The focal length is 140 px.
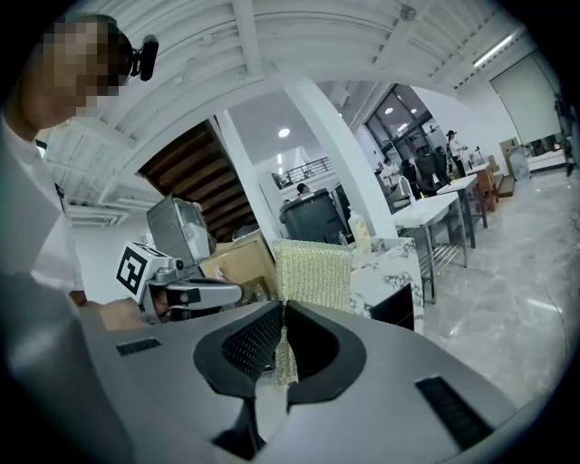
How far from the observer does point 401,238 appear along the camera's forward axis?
621 mm

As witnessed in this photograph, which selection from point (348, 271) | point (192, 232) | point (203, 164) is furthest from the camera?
point (203, 164)

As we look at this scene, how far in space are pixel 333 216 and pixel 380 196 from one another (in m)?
0.48

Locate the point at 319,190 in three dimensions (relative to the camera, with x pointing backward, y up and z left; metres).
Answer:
(-1.270, 0.401, -0.306)

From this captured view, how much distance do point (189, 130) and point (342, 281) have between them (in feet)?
7.64

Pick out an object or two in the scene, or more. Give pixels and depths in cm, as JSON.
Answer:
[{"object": "thin woven sheet", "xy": [313, 270], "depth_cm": 12.0}]

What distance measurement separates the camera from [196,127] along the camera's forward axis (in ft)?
4.45

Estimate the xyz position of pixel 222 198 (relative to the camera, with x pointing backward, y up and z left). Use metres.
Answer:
(-2.325, 0.628, 1.187)

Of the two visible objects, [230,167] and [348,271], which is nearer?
[348,271]

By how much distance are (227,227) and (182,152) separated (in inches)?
66.85

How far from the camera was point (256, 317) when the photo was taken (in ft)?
0.25

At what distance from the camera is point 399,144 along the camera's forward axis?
4.20m

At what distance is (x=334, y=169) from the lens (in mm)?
1202

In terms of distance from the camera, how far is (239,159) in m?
1.21

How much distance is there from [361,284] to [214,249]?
1.68 m

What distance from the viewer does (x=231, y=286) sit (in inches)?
7.21

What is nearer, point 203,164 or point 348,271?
point 348,271

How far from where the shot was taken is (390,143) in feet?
14.86
